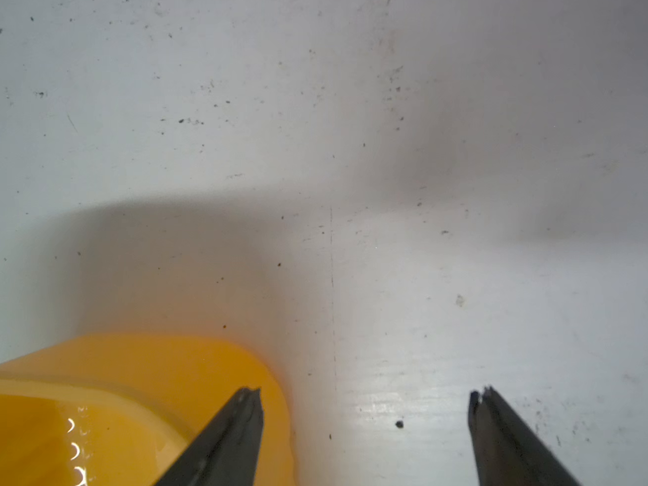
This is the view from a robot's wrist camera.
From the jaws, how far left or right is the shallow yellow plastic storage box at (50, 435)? Should be 0.173m left.
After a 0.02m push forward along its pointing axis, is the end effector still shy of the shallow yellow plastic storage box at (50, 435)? yes
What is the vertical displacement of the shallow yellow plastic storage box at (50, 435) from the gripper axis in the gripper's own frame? A correction of 0.097m down.
